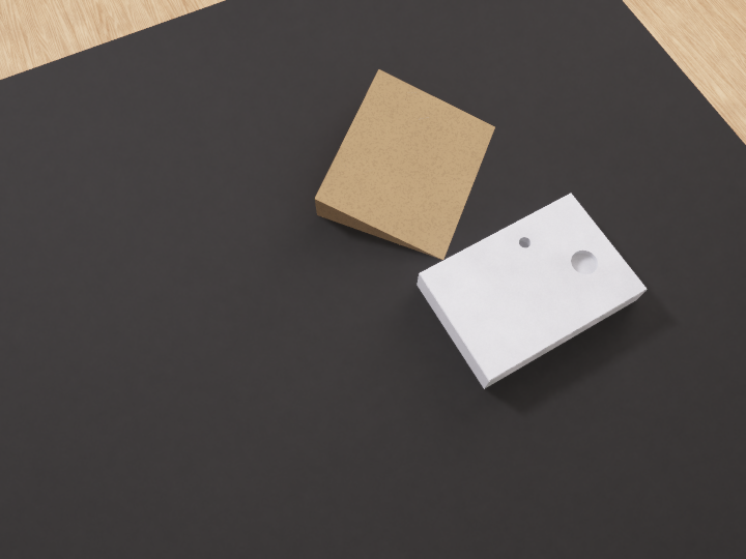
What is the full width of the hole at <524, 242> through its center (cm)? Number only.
0.7
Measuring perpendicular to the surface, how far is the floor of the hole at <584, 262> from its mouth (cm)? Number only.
0.4
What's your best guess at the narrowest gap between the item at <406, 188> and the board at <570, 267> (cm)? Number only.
0.6
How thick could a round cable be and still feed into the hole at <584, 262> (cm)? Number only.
1.6
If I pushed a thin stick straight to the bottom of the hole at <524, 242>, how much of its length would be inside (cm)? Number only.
0.6
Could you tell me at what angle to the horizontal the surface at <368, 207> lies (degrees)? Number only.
14
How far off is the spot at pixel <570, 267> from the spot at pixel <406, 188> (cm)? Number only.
11.3
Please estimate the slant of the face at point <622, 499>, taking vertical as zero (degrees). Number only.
90
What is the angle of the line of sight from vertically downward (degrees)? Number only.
23
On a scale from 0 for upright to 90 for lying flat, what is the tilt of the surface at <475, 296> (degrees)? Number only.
90
